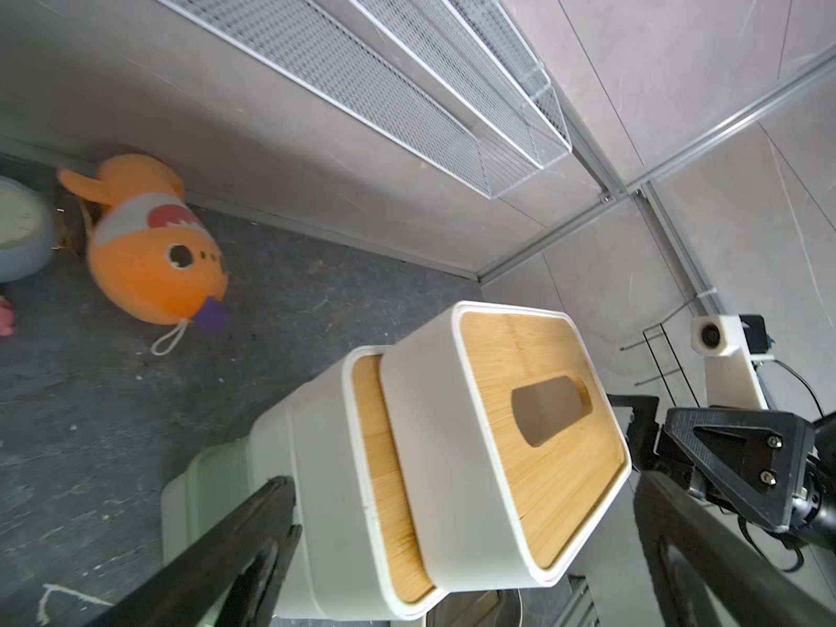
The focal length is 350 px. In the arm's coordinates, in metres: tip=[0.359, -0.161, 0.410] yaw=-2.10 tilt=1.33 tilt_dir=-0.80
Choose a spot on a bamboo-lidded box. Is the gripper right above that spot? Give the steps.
Bamboo-lidded box: pixel (512, 449)
Where the gripper would land: (123, 600)
Gap right in the picture: about 0.061 m
Gap up in the picture: about 0.037 m
Picture right, in the arm's axes = (cos(yaw), sin(yaw)) = (cos(-2.10), sin(-2.10)) = (-0.505, -0.863)
Picture up, in the arm's axes = (-sin(yaw), cos(yaw)) = (0.863, -0.505)
Move = gap right * picture right + gap up * picture up = 0.061 * (-0.505, -0.863) + 0.037 * (0.863, -0.505) = (0.001, -0.071) m
Target = tip + move = (0.359, -0.161) + (0.001, -0.071) = (0.360, -0.232) m
Length of the move = sqrt(0.001^2 + (-0.071)^2) = 0.071 m
Lined up (within 0.02 m)? 0.071 >= 0.02, so no
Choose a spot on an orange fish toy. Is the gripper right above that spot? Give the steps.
Orange fish toy: pixel (157, 266)
Where the gripper would land: (123, 600)
Gap right in the picture: about -0.113 m (measured parallel to the ground, though from here the point appears right of the landing spot)
Gap up in the picture: about 0.218 m
Picture right, in the arm's axes = (cos(yaw), sin(yaw)) = (cos(-2.10), sin(-2.10)) = (-0.505, -0.863)
Picture up, in the arm's axes = (-sin(yaw), cos(yaw)) = (0.863, -0.505)
Move = gap right * picture right + gap up * picture up = -0.113 * (-0.505, -0.863) + 0.218 * (0.863, -0.505) = (0.245, -0.013) m
Target = tip + move = (0.359, -0.161) + (0.245, -0.013) = (0.604, -0.174) m
Length of the move = sqrt(0.245^2 + (-0.013)^2) = 0.245 m
Lined up (within 0.02 m)? 0.245 >= 0.02, so no
